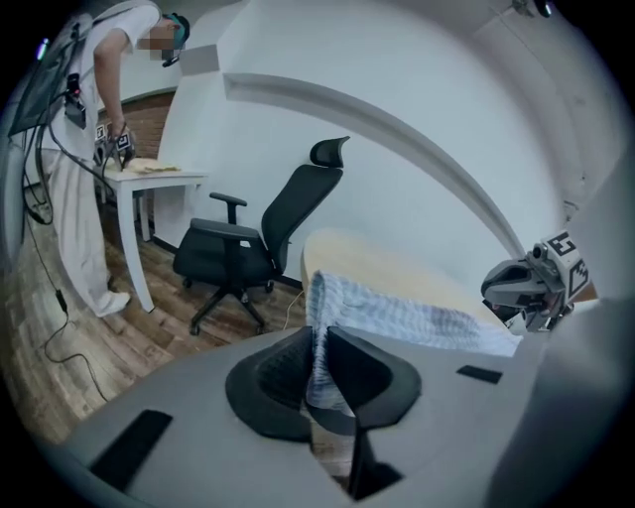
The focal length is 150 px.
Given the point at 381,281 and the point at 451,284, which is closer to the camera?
the point at 381,281

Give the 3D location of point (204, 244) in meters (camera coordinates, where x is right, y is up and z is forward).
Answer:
(-0.551, 0.043, 0.627)

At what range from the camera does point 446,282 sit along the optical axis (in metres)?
0.58

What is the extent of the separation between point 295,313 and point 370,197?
101.3cm

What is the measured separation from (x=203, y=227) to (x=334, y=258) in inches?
16.33

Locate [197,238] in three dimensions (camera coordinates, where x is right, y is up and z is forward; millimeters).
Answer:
(-621, 76, 651)

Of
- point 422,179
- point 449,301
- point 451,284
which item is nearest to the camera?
point 449,301

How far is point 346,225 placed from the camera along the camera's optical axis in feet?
3.62

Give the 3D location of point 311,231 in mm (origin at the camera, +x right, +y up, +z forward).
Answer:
(-58, 164, 1126)

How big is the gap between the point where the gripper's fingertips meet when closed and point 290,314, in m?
1.04

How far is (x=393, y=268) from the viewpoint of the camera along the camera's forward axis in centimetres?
43.3

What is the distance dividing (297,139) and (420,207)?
104.7 centimetres

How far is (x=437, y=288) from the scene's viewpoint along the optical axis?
43.2 cm

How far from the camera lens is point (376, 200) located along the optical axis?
102.9 cm

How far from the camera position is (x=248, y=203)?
1.04m

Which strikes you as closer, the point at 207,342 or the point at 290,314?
the point at 207,342

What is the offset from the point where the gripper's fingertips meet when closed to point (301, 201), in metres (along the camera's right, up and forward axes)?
(-0.093, 0.302, 0.590)

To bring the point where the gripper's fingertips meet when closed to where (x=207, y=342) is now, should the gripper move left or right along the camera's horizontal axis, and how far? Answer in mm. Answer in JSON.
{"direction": "left", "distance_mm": 614}

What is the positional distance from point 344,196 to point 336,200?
0.06 meters

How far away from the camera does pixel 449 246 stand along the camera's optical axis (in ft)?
3.73

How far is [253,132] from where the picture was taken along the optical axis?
0.85 m

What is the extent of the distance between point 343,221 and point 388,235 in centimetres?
37.9

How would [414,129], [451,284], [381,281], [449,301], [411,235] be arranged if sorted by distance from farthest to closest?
[411,235]
[414,129]
[451,284]
[449,301]
[381,281]

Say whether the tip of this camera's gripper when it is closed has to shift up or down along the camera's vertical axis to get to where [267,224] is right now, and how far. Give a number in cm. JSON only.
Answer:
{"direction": "up", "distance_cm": 23.0}

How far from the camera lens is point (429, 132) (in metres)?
0.70

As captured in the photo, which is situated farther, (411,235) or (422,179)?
(411,235)

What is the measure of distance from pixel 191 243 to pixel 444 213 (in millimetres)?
1769
